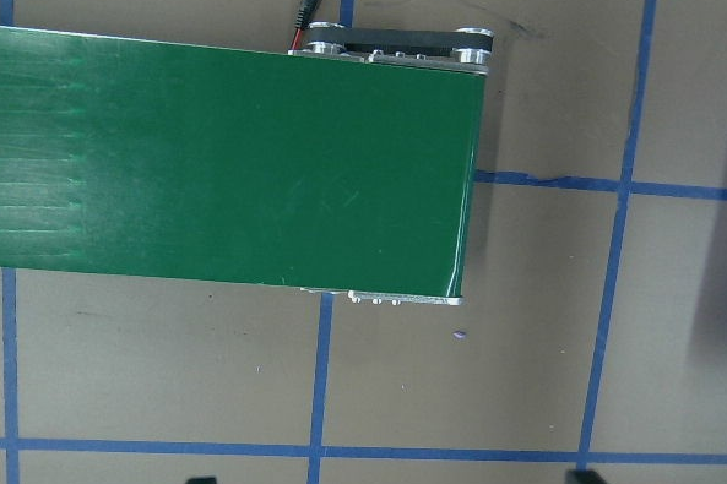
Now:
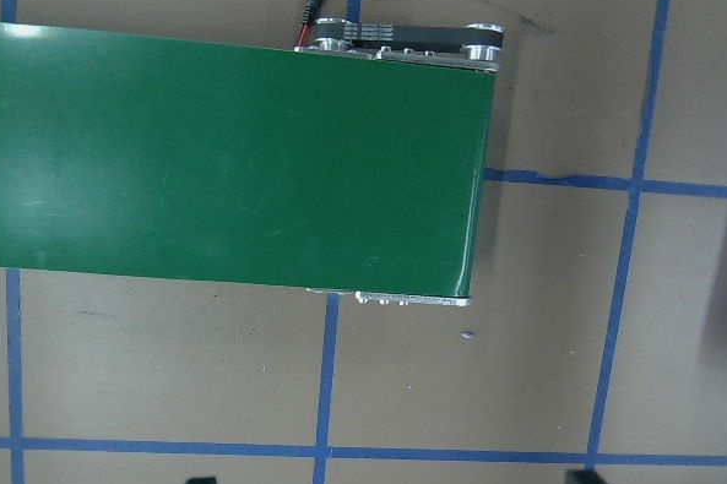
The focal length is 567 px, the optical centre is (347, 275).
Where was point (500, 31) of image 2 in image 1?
[490, 35]
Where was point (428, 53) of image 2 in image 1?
[419, 56]
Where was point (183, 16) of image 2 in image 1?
[178, 20]
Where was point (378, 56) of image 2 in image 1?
[370, 60]
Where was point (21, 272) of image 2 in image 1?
[17, 272]
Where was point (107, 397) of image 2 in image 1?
[102, 397]
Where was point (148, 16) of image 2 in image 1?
[144, 20]
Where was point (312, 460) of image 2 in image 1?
[306, 459]
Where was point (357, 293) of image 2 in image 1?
[350, 292]
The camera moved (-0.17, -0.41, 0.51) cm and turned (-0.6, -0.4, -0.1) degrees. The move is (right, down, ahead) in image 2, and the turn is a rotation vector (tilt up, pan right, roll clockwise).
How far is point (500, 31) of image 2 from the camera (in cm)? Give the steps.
Same point in image 1: (490, 35)
Lens distortion: small
Corrected for the turn = (490, 35) rotated by (0.6, 0.4, 0.1) degrees = (495, 28)
Shift in x = 495 - 500 = -5 px, too small to triangulate
Depth ≈ 35.4 cm
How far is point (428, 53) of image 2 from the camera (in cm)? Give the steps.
Same point in image 1: (419, 56)
Lens distortion: small
Corrected for the turn = (419, 56) rotated by (0.6, 0.4, 0.1) degrees = (424, 49)
Shift in x = 424 - 428 = -4 px, too small to triangulate
Depth ≈ 36.1 cm
